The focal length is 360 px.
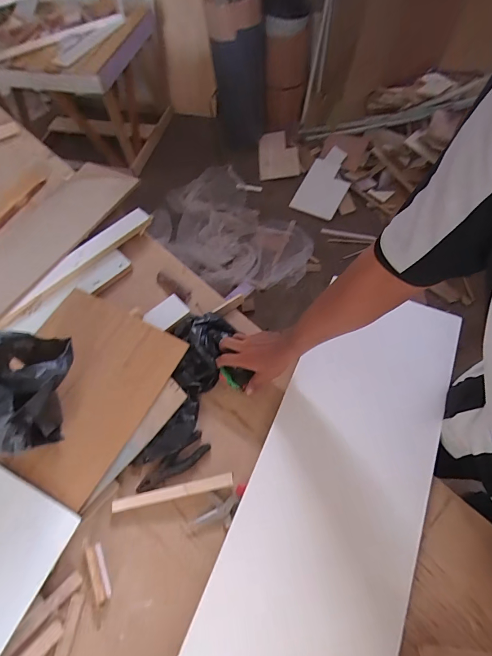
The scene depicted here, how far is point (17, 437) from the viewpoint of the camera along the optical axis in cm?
52.8

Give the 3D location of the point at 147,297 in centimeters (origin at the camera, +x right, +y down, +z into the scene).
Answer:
(-22.5, -7.0, 81.3)

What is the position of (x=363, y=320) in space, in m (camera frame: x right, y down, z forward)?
(0.179, -0.011, 0.543)

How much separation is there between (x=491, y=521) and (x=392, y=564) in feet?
0.578

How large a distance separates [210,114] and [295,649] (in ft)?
7.408

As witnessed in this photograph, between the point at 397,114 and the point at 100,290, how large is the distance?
1624 mm

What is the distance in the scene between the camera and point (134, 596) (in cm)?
56.9

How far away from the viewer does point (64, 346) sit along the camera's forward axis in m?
0.609

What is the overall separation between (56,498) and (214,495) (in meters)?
0.275

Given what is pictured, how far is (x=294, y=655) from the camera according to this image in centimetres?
49.1

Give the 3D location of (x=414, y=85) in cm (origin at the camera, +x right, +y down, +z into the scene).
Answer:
(72.8, -104.7, 153.8)

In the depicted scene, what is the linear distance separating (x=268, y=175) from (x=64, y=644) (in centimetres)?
204.9

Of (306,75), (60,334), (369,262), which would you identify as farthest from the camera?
(306,75)

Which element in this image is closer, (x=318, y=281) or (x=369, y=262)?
(x=369, y=262)

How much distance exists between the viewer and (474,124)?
0.278 m

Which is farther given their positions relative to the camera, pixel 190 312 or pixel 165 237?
pixel 165 237

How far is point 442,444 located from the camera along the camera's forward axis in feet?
2.100

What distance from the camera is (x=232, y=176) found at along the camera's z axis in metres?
1.978

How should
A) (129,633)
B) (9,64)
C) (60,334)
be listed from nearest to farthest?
1. (129,633)
2. (60,334)
3. (9,64)

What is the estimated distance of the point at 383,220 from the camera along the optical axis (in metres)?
1.796

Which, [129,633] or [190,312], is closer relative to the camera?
[129,633]

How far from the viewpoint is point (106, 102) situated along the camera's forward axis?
5.936 feet

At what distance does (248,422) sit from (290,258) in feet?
4.122
